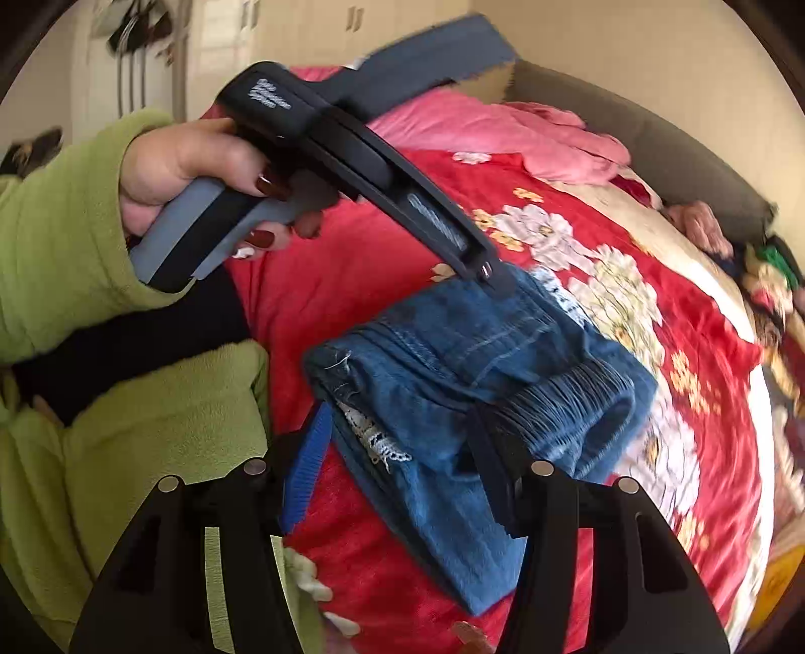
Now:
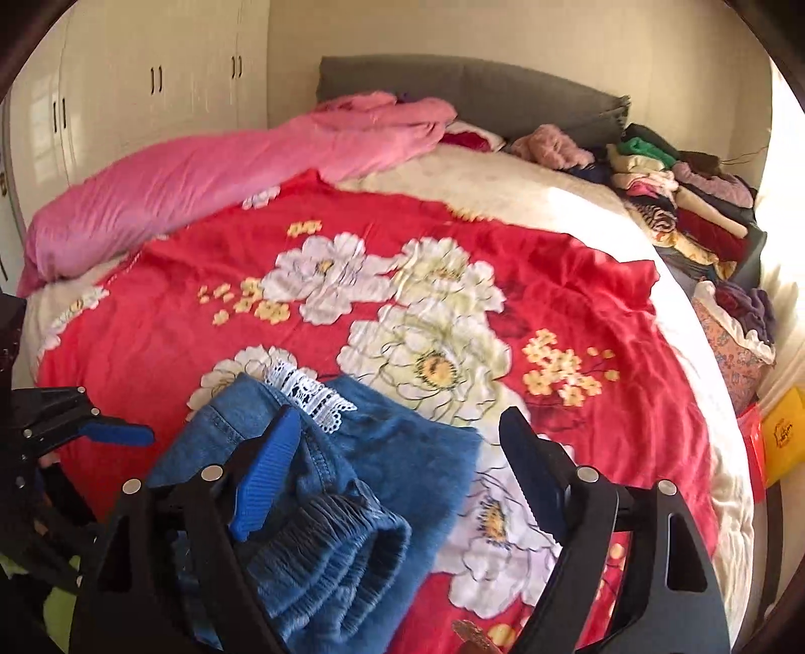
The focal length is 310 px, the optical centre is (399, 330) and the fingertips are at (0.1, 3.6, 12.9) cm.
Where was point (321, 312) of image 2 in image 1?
[548, 259]
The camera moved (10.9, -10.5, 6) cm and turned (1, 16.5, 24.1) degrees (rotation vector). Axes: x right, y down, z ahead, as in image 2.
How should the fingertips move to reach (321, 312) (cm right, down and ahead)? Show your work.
Same point in image 1: (548, 259)
Lens distortion: too large to triangulate
Estimated depth ≈ 30.8 cm
Right of the camera ≈ -8.0 cm
Down from the camera ≈ -1.9 cm
From the fingertips = (right, down, depth) − fingertips = (-8.0, -1.9, 30.8) − (0.1, 3.6, 12.9) = (-8.1, -5.5, 17.9) cm
Is that point where the fingertips would close? no
